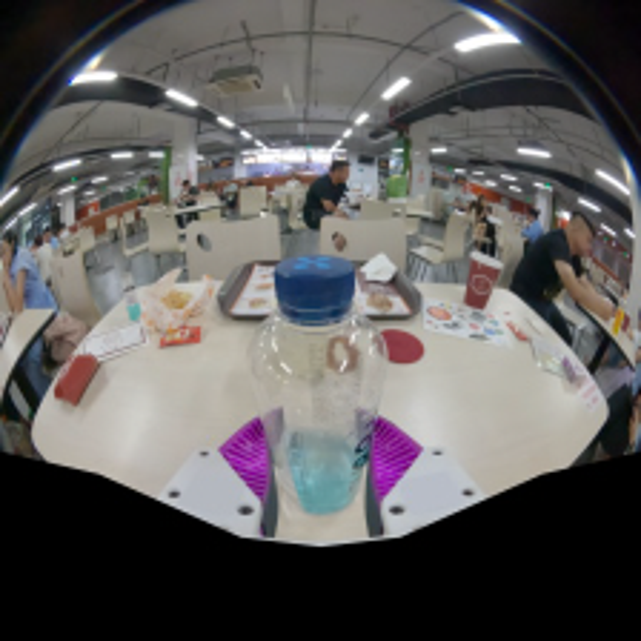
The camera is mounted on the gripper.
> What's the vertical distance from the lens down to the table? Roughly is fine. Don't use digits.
two hundred fifty millimetres
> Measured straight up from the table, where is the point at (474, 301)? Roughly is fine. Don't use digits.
seventeen millimetres
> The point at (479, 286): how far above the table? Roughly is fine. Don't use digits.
sixty millimetres
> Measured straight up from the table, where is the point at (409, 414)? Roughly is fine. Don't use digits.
zero millimetres
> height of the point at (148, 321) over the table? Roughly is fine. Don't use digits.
twenty-nine millimetres
